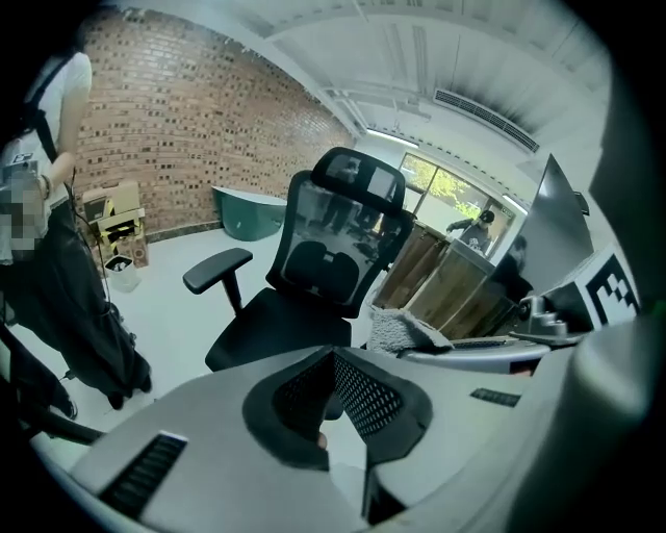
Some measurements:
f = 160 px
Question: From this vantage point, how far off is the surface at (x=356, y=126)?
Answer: about 3.95 m

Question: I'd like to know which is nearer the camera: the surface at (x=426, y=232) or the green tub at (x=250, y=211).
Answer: the surface at (x=426, y=232)

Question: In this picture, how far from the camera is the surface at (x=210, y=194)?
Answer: about 1.73 m

